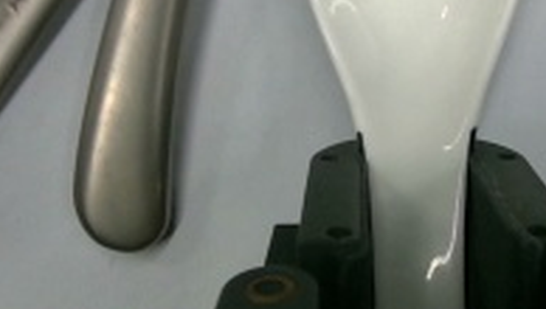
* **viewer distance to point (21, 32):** 5.0 in
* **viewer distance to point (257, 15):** 4.9 in
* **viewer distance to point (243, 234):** 5.0 in
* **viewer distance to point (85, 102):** 5.0 in
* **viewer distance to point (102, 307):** 5.2 in
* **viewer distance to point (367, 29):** 3.7 in
